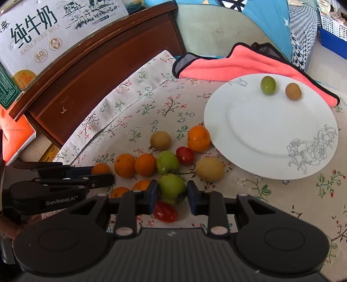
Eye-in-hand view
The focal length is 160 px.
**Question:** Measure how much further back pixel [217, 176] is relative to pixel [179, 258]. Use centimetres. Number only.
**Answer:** 12.0

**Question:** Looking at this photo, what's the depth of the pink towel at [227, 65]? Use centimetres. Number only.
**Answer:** 26.8

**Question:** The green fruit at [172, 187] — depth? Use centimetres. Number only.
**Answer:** 13.3

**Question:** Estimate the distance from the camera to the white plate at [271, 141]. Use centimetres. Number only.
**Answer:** 17.3

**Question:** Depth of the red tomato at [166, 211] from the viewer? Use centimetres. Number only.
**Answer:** 15.7

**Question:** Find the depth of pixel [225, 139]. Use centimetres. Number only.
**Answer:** 18.9

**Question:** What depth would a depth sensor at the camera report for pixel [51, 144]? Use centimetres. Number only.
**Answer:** 41.3

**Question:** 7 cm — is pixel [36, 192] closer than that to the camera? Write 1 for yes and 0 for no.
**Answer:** 0

